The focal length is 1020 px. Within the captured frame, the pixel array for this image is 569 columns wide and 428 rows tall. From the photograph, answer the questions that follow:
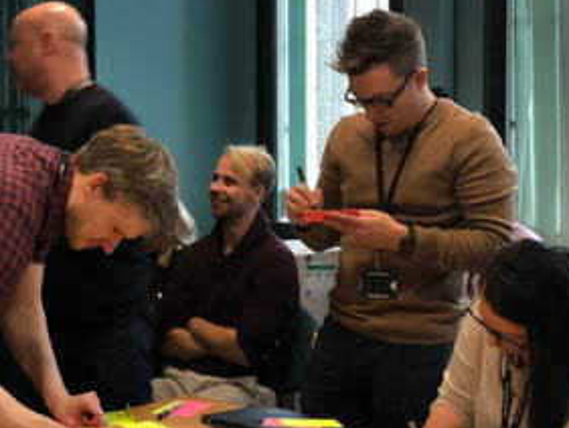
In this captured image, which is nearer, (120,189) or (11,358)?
(120,189)

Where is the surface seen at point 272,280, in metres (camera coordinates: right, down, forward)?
(-0.04, 0.20, 3.11)

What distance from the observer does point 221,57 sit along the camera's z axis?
470 cm

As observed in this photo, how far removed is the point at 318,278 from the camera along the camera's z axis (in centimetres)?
387

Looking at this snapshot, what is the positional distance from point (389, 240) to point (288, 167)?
7.86ft

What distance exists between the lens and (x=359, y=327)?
94.7 inches

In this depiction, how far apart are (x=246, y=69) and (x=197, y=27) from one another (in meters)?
0.31

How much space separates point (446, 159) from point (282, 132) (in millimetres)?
2315

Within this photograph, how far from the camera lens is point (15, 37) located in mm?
2950

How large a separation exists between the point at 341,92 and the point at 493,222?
221 cm

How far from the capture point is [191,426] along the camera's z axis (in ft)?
7.21

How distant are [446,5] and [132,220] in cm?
239

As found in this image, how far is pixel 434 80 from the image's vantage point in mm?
3933

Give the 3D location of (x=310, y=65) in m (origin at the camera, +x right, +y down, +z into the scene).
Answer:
(0.12, -0.66, 4.55)

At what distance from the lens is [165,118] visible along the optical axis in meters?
4.46

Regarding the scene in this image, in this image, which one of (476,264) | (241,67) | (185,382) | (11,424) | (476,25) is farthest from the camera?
(241,67)

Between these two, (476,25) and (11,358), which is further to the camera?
(476,25)

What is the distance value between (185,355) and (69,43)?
1.02 metres

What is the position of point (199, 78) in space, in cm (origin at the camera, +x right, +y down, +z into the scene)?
(-39, -62, 461)

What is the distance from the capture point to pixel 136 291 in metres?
2.58

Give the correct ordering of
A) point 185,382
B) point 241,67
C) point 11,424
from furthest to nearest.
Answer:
point 241,67
point 185,382
point 11,424

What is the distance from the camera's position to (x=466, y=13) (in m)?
3.92

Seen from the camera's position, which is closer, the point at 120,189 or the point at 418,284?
the point at 120,189
